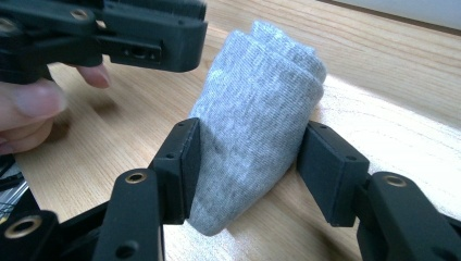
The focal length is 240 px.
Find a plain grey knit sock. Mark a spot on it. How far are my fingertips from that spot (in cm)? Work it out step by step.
Where the fingertips would meet: at (248, 144), depth ≈ 11.2 cm
Plain grey knit sock: at (256, 114), depth ≈ 7.7 cm
Forward = object depth - fingertip depth = 7.7 - 11.2 = -3.5 cm
Right of the fingertips ≈ 0.0 cm
Down from the fingertips ≈ -1.2 cm
Distance = sqrt(forward^2 + right^2 + down^2) = sqrt((-3.5)^2 + 0.0^2 + (-1.2)^2) = 3.7 cm
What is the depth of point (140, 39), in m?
0.096
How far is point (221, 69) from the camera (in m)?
0.085
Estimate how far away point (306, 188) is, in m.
0.103
